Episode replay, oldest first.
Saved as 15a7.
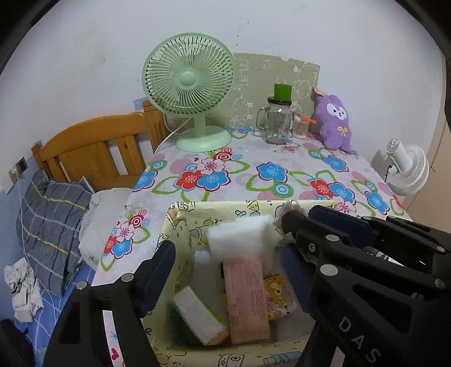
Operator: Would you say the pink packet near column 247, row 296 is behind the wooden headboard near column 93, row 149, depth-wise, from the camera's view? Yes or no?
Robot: No
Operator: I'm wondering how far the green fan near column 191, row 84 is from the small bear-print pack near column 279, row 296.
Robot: 40.0 centimeters
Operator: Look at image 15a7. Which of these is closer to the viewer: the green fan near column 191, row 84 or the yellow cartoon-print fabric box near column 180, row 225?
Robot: The yellow cartoon-print fabric box
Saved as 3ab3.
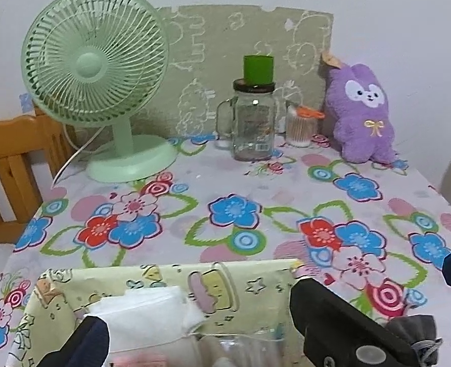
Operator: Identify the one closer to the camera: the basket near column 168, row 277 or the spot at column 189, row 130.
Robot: The basket near column 168, row 277
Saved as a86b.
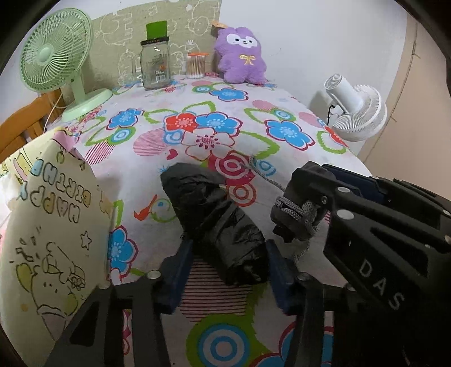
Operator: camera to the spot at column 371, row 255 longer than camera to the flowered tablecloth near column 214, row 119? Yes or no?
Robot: No
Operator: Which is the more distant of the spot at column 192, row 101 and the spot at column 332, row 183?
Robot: The spot at column 192, row 101
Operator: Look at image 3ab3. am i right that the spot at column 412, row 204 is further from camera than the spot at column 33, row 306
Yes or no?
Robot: Yes
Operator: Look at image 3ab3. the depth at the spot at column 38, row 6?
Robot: 48.7 centimeters
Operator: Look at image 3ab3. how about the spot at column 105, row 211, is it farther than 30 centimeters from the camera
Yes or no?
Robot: Yes
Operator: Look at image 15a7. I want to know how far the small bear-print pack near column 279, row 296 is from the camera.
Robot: 16.0 centimeters
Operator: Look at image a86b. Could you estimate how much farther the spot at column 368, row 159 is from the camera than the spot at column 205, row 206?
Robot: 77.7 centimeters
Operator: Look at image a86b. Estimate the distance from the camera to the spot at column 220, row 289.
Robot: 11.4 centimeters
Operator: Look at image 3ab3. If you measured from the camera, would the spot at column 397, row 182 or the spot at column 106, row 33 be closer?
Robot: The spot at column 106, row 33
